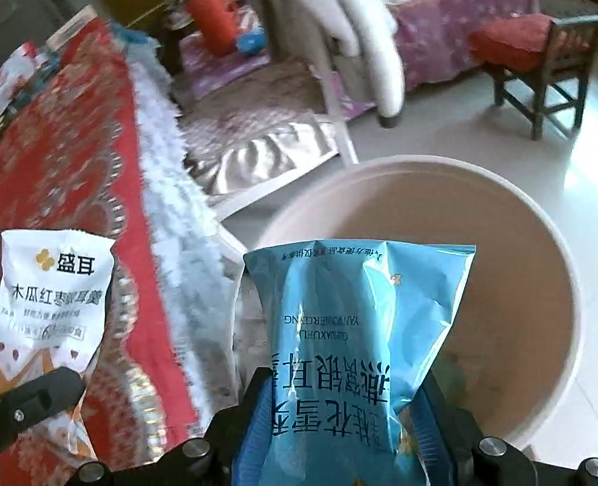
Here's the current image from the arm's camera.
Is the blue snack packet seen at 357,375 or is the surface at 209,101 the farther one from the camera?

the surface at 209,101

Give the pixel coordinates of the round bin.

564,340

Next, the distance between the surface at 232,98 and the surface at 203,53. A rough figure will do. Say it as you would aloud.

sixty-four centimetres

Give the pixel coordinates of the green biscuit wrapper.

can't see any green biscuit wrapper

